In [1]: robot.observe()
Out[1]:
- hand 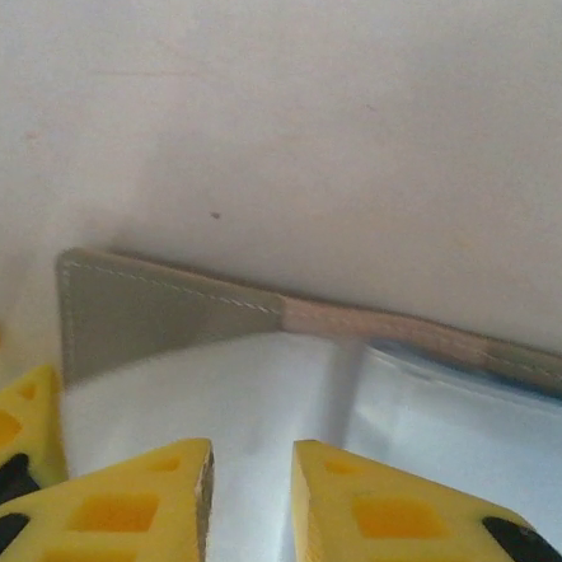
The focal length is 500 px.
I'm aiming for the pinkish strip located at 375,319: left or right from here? I'd say right.
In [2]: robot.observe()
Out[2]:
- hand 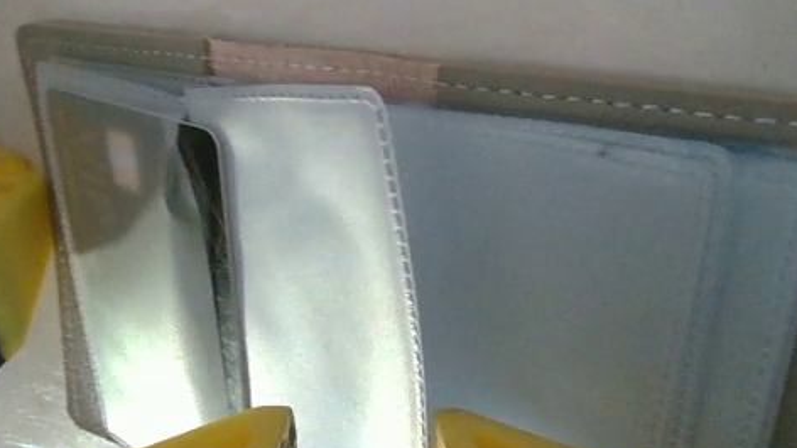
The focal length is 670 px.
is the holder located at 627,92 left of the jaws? no
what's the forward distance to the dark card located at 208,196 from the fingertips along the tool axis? 42 mm forward.
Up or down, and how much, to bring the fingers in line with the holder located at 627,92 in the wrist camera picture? Target offset 46 mm up.
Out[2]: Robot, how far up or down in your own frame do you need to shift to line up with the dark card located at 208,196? Moving 17 mm up aligns it.
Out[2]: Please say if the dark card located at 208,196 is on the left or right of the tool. The dark card located at 208,196? left.
